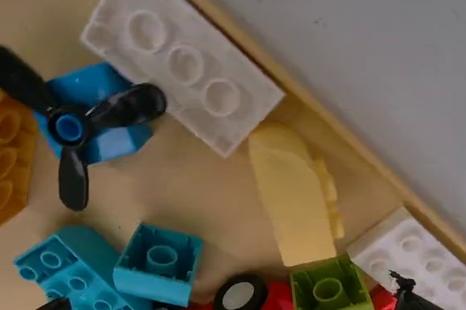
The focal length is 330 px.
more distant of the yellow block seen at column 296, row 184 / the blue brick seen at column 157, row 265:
blue brick
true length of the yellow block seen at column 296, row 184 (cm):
5.3
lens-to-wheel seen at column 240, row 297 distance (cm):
15.3
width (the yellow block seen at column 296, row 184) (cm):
2.6
